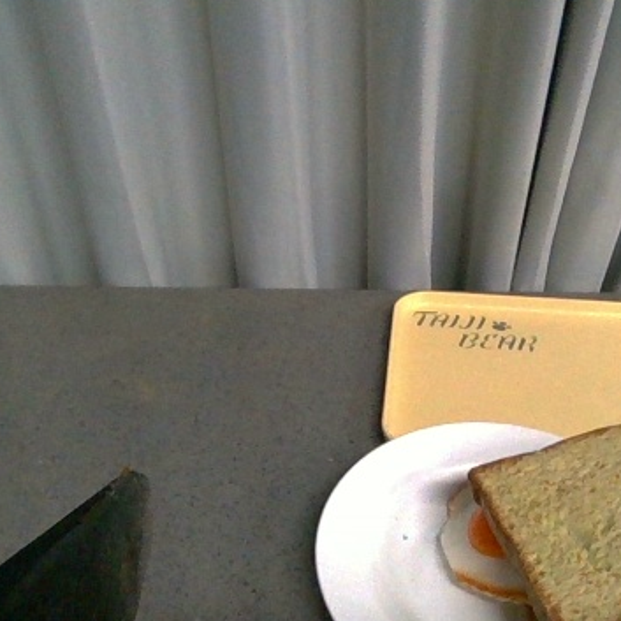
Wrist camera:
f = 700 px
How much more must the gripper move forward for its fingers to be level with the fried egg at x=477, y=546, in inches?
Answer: Approx. 7.8 in.
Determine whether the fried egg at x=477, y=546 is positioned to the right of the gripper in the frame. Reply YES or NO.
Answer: YES.
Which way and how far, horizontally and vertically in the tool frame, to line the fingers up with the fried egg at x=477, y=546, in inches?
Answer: 2.1 in right, 8.4 in down.
